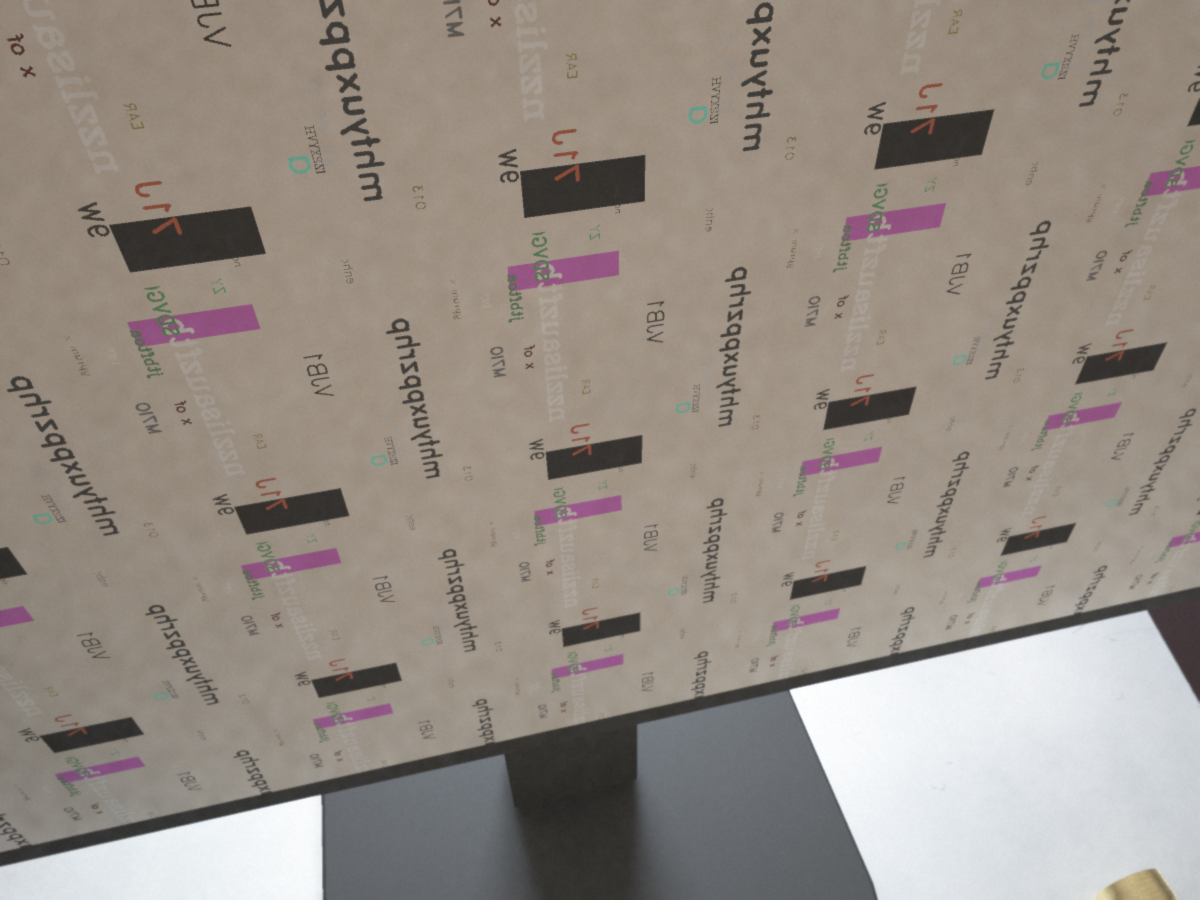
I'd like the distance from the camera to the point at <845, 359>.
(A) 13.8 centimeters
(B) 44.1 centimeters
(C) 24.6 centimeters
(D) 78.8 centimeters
(C)
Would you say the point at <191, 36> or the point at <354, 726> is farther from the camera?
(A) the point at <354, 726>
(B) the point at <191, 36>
(A)
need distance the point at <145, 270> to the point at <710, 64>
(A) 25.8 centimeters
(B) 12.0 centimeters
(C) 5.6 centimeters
(B)
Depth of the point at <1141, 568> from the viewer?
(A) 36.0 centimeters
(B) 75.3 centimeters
(A)
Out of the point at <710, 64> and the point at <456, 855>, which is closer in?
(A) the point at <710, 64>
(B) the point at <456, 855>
(A)
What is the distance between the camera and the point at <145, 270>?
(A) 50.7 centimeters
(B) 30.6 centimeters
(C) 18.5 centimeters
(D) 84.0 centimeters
(C)
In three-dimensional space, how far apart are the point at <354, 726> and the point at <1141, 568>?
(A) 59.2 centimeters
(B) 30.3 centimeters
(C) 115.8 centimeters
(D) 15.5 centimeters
(B)
